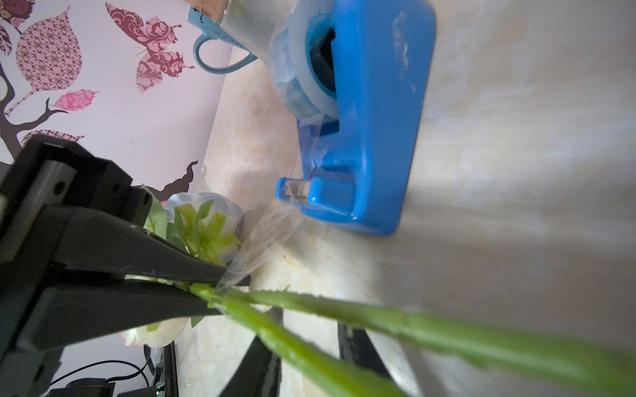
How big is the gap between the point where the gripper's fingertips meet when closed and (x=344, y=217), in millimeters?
43

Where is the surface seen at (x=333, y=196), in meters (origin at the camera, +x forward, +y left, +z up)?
(0.092, -0.009, -0.002)

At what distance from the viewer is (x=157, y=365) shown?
1.326 ft

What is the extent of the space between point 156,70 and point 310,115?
65.0cm

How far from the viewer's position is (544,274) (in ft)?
0.206

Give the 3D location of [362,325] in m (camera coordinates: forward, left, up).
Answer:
(0.074, -0.017, -0.041)

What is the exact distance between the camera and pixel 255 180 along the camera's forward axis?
26.5 centimetres

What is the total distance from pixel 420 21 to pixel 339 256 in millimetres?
117

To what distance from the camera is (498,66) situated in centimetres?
8.0

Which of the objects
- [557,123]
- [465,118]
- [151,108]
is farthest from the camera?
[151,108]

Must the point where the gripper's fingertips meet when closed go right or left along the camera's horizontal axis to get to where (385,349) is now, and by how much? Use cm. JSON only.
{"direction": "right", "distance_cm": 3.3}

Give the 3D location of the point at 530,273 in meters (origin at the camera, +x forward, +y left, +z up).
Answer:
(0.065, -0.064, -0.022)

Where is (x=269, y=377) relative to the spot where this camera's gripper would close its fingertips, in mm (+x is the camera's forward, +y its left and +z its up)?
(-26, 13, -3)

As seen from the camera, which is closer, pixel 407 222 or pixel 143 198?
pixel 407 222

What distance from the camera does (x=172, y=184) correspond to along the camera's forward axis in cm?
60.0

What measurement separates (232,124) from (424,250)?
1.356 feet

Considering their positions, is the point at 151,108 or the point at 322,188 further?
the point at 151,108

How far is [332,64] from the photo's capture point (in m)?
0.100

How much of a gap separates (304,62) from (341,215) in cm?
6.3

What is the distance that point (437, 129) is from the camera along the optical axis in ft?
0.312

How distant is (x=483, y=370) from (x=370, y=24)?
0.122m

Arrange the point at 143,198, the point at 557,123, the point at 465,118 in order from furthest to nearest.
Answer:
the point at 143,198
the point at 465,118
the point at 557,123

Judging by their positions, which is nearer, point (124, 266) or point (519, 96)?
point (519, 96)

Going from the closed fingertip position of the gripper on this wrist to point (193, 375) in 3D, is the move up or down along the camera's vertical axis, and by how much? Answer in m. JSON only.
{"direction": "down", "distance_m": 0.179}

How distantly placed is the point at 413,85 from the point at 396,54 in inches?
0.58

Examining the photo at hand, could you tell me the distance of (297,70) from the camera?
0.313 ft

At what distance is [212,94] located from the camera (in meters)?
0.636
